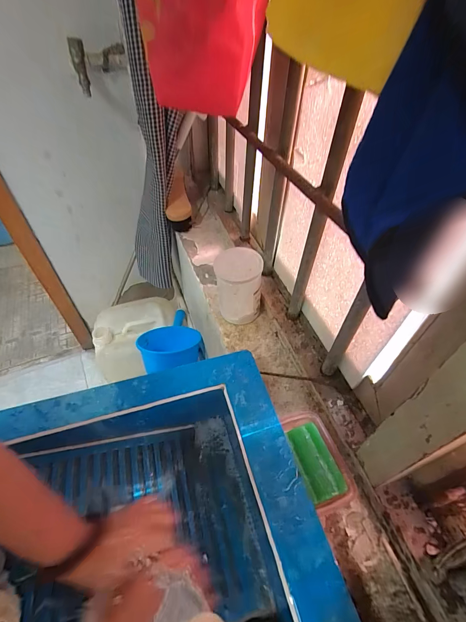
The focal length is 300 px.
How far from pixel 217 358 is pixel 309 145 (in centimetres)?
34.7

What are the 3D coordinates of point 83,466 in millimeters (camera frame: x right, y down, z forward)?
(-221, 230, 446)

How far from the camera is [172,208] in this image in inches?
31.87

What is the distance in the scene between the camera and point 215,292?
2.245 ft

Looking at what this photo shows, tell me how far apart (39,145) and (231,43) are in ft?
2.90

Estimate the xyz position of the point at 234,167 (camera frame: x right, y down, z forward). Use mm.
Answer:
(4, -346, 725)

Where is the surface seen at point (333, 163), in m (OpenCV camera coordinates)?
(0.125, -0.183, 0.374)

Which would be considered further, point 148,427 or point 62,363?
point 62,363

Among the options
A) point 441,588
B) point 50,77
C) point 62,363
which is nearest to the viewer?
point 441,588

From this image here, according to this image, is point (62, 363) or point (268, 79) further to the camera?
point (62, 363)

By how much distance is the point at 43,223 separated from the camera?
1.05 m

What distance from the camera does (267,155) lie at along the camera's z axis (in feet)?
1.65

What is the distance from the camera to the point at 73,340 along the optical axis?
4.856 feet

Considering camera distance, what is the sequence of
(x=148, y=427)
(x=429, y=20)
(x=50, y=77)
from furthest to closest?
(x=50, y=77) > (x=148, y=427) > (x=429, y=20)

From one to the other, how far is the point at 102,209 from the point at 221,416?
84.1 cm

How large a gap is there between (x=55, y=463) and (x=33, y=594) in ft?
0.47

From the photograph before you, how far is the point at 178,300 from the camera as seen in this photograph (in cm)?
117.3

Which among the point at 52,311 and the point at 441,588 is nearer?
the point at 441,588

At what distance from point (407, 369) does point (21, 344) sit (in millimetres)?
1676

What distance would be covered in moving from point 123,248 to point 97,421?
793mm

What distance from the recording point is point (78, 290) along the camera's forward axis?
1230 millimetres

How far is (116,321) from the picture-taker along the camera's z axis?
106.0 cm

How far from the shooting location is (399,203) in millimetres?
215
